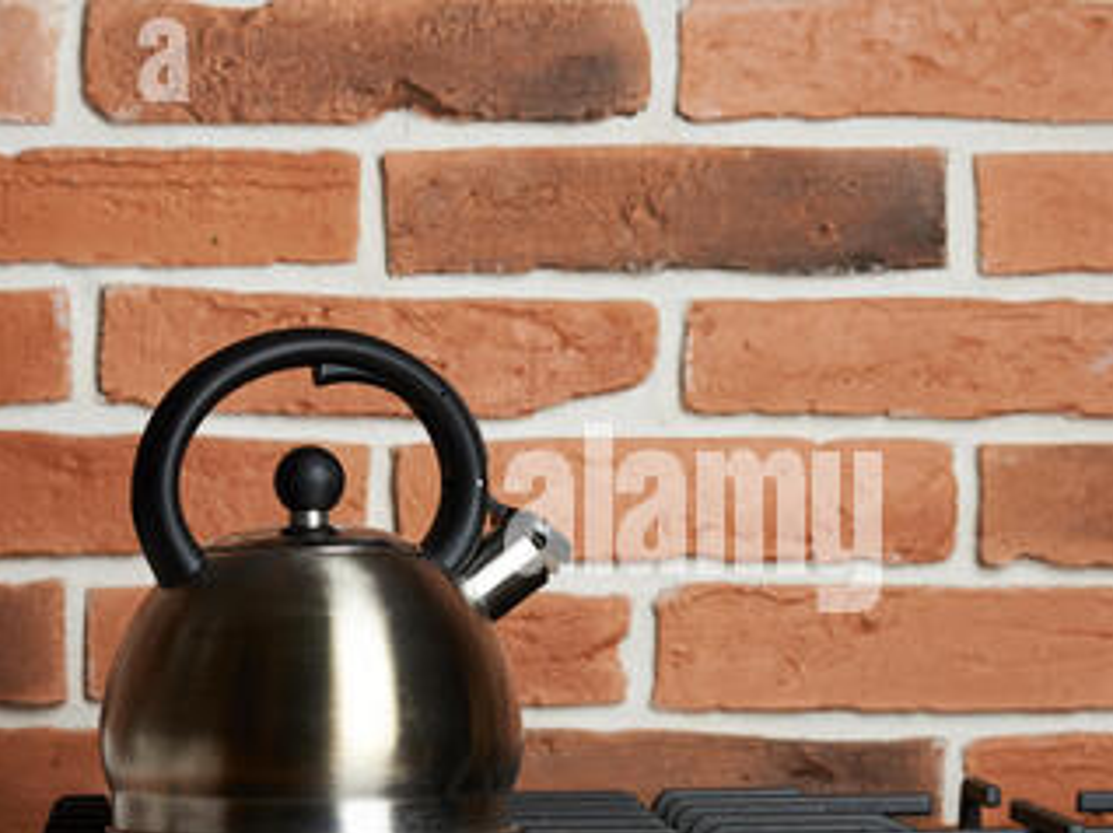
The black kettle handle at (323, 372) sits 1.5 m from the camera.
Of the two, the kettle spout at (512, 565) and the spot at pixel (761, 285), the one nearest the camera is the kettle spout at (512, 565).
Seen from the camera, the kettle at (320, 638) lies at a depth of 1.4 m.
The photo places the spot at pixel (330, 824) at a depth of 1.4 m.
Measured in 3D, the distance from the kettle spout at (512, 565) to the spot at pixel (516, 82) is 0.4 m.
